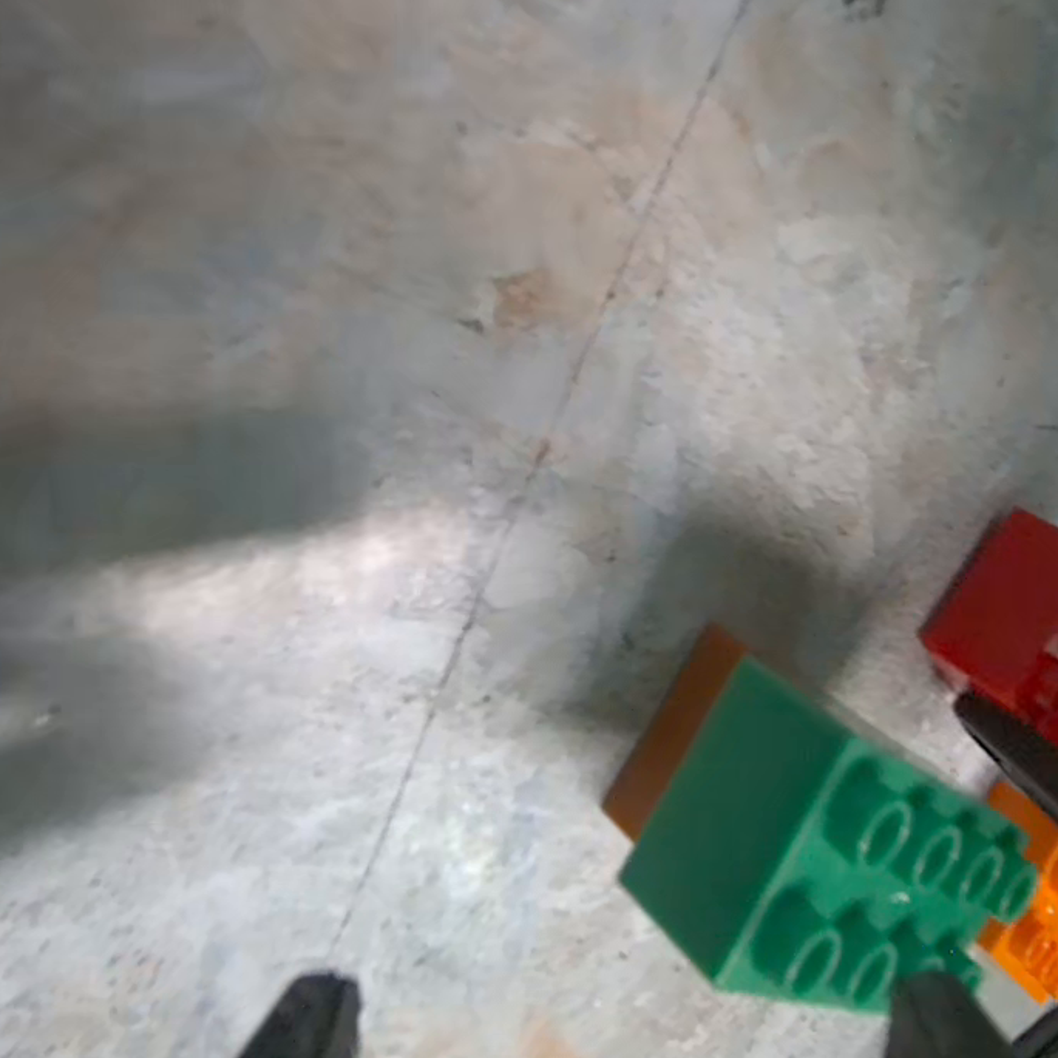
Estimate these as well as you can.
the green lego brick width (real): 3.2 centimeters
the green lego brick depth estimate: 12.8 centimeters
